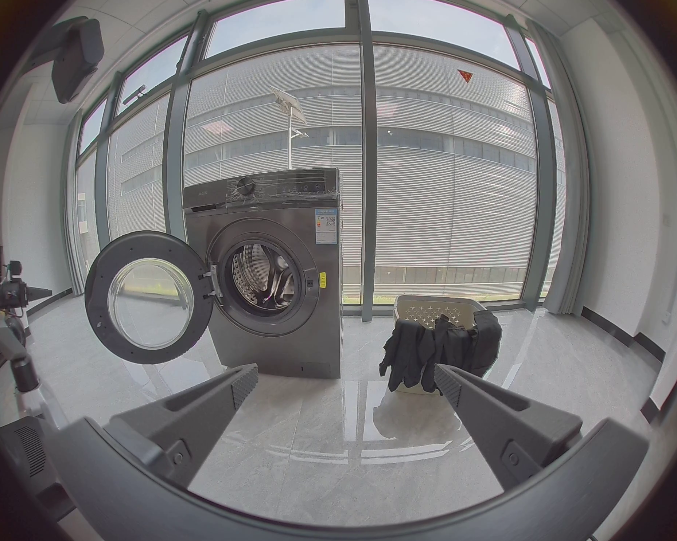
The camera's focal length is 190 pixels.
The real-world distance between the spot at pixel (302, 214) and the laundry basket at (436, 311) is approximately 0.70 m.
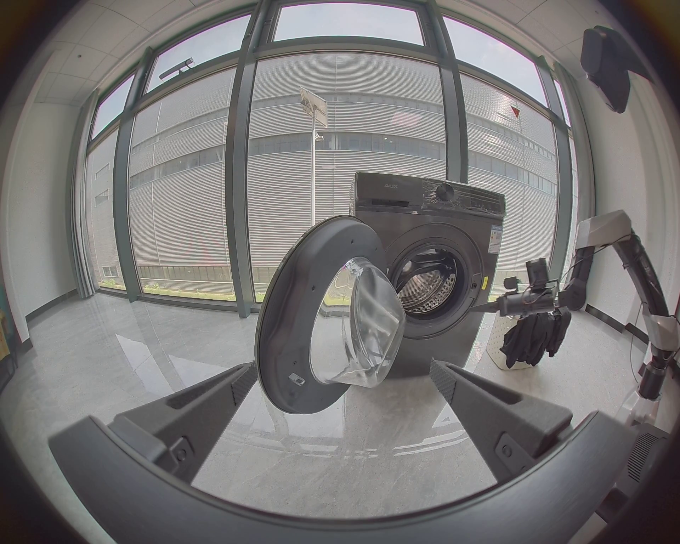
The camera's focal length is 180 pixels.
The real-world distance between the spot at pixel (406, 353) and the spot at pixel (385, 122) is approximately 1.37 m.
